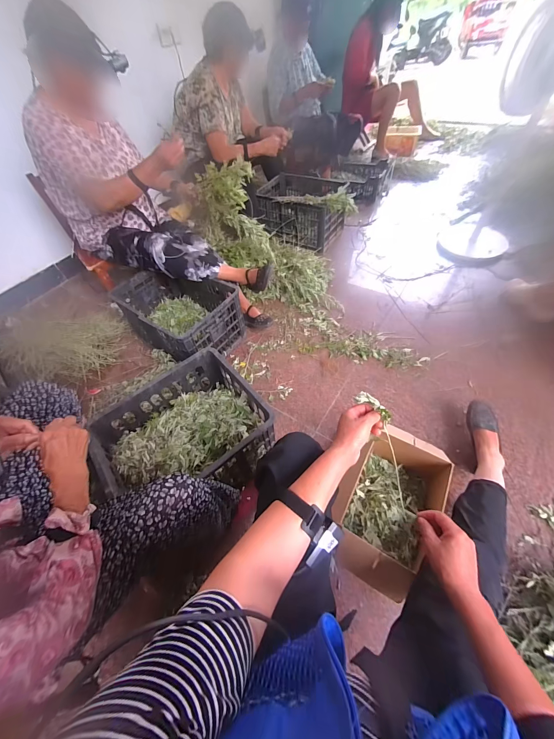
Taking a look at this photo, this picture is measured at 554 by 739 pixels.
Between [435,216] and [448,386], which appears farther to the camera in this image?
[435,216]

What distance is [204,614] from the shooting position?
253 millimetres

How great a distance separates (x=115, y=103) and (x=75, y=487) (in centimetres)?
203.9

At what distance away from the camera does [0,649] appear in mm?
327

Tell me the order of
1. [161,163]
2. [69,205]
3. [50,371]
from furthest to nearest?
[50,371] > [69,205] > [161,163]

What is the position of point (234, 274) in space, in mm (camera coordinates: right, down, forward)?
(-175, -390, 1129)

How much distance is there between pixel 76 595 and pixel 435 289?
1.651 meters

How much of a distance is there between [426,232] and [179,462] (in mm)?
1823

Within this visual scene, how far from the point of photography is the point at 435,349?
47.17 inches

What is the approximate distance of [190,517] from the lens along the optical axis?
0.516 meters

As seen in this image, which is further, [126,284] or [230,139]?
[230,139]

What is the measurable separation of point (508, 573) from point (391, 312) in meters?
0.977

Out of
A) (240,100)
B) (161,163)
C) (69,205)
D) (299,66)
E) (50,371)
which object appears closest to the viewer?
(161,163)

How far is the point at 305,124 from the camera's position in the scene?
1.801 meters

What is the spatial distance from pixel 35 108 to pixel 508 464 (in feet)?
6.009

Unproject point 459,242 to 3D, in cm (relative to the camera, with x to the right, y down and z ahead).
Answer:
(103.4, -72.8, 159.2)

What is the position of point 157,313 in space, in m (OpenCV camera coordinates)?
(-0.541, -0.256, 1.250)

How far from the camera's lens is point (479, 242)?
1528 mm

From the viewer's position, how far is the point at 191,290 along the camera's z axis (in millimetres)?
1348

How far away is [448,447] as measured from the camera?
3.136 ft

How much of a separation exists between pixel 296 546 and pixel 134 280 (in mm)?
1171

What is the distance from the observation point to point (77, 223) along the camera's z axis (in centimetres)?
104.2

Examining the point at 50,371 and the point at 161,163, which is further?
the point at 50,371
